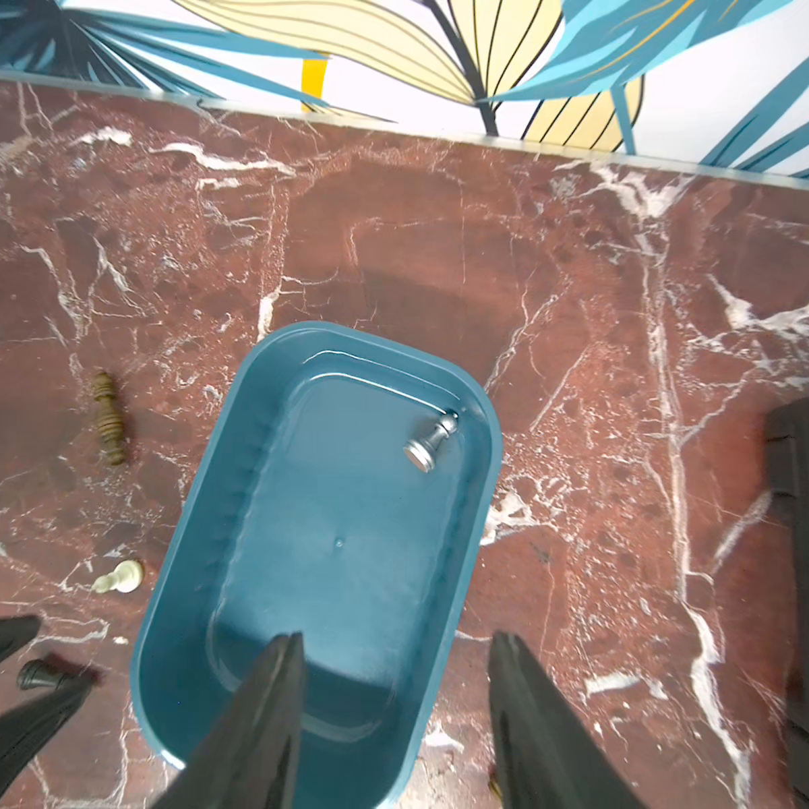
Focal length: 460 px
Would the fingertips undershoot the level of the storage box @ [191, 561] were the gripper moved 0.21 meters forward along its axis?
no
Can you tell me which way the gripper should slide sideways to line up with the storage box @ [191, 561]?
left
